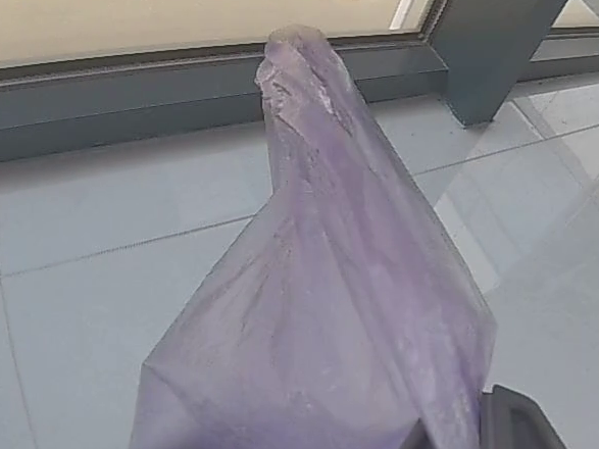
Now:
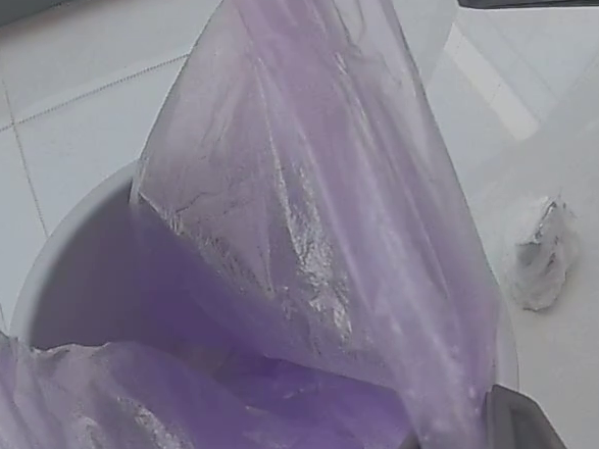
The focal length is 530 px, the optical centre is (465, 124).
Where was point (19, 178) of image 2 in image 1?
[3, 336]
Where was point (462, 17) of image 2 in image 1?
[457, 219]
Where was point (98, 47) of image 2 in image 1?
[96, 207]
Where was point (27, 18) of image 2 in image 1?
[26, 159]
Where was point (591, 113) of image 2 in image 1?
[573, 324]
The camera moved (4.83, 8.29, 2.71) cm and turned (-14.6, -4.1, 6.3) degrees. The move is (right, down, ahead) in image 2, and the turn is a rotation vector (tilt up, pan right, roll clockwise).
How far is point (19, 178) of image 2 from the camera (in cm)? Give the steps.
Same point in image 1: (3, 336)
Lens distortion: too large to triangulate
Estimated depth ≈ 40.7 cm
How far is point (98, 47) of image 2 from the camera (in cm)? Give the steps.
Same point in image 1: (96, 207)
Lens distortion: too large to triangulate
Estimated depth ≈ 50.3 cm
